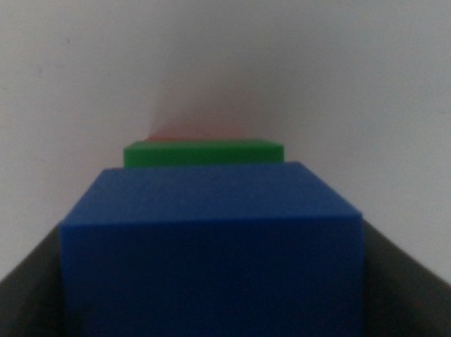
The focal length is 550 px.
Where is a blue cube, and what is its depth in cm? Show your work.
Position in the image: (212, 250)
Edge pixels: (60, 249), (363, 249)
Size in the image = 363 - 60 = 303 px
Physical size: about 5.5 cm
Distance from the camera = focal length * physical size / size in the image = 550 * 5.5 / 303 = 10.0 cm
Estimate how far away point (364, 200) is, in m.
0.276
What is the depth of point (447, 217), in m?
0.281
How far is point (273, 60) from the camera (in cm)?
27.5
